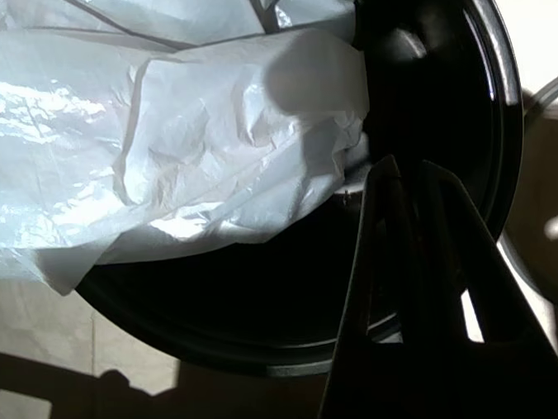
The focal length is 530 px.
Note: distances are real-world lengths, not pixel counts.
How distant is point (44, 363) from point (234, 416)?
224mm

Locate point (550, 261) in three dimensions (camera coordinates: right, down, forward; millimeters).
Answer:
(267, 51, 489)

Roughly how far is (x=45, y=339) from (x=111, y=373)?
8.2 cm

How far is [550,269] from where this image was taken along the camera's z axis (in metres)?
0.491

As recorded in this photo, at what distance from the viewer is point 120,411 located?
0.652 metres

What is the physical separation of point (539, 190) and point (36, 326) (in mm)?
558

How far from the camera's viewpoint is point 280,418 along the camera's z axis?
60.2cm

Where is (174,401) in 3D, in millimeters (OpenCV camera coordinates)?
(-114, 214, 631)

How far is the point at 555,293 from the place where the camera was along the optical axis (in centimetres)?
49.6

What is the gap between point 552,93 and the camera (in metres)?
0.448

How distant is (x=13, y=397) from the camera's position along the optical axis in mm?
683

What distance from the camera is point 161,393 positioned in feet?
2.075

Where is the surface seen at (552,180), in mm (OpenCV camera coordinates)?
(258, -28, 469)

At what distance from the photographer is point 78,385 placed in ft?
2.153

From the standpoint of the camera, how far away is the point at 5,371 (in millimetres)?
674
